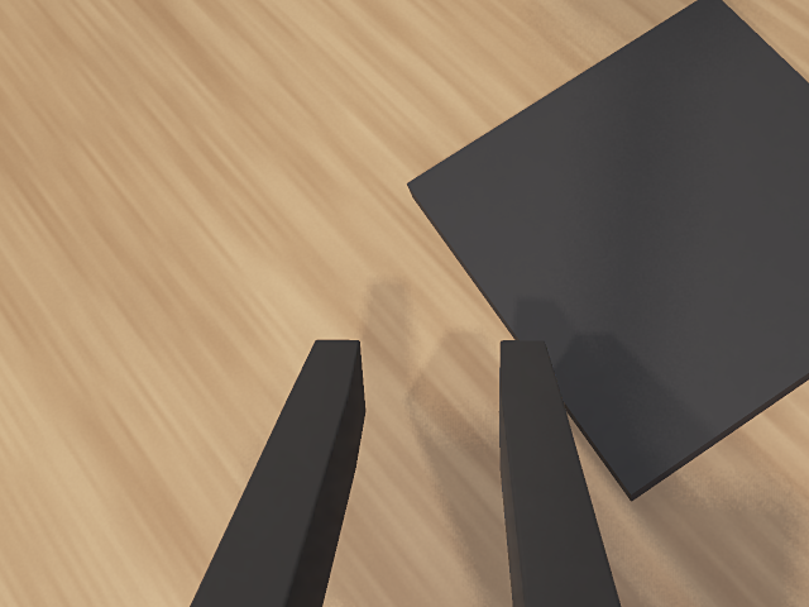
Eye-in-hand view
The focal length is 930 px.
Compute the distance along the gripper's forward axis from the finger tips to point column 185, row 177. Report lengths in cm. 7.4 centimetres
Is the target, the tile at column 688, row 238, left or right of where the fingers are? right
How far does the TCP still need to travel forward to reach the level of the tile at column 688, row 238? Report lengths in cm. 3.5 centimetres
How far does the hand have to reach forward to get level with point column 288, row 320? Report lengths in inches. 1.5 inches
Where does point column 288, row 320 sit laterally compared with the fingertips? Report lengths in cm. 3.5 centimetres to the left
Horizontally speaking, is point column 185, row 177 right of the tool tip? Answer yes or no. no
